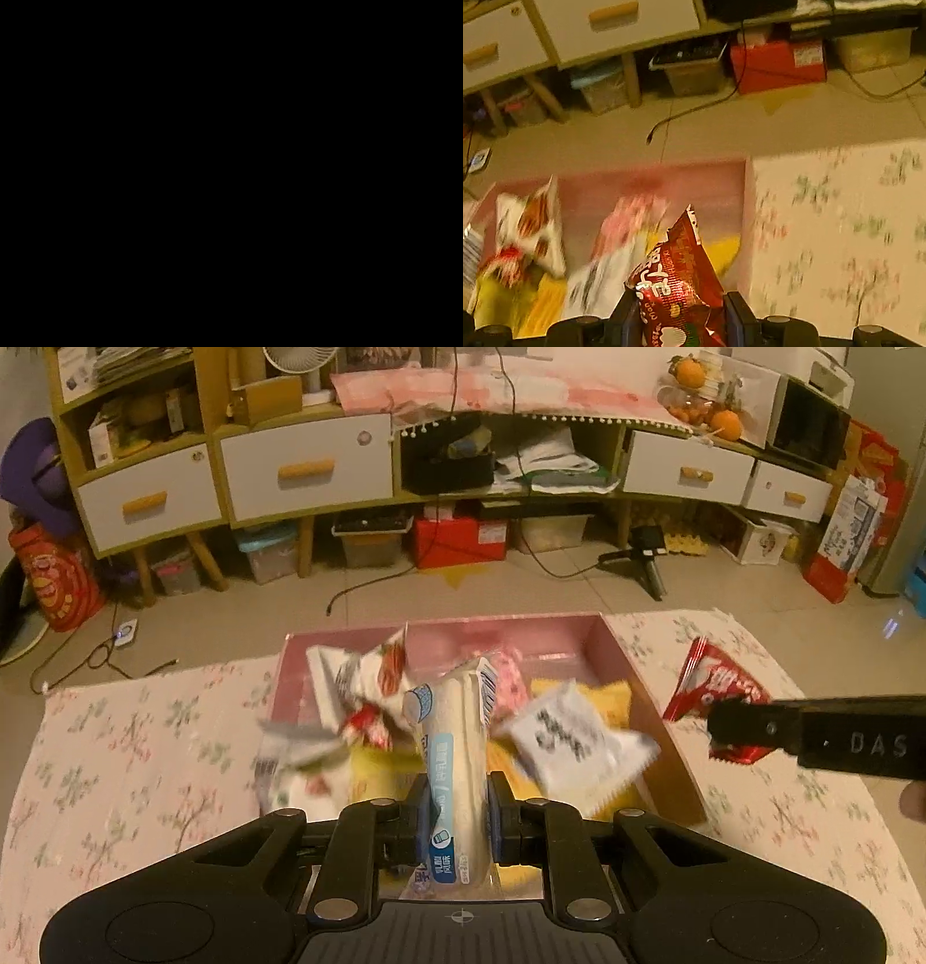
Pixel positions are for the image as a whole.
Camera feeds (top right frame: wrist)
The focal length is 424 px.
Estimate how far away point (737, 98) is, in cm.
103.2
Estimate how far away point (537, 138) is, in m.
1.164
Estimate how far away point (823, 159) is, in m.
0.356
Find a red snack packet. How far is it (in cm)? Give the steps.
Pixel: (678, 300)
Edges: (636, 293), (719, 283)
Size in the image = √((719 − 636)² + (293 − 283)²) = 84 px
True size ≈ 2.8 cm
Distance from the camera = focal length × true size ÷ size in the image = 424 × 2.8 ÷ 84 = 14.1 cm
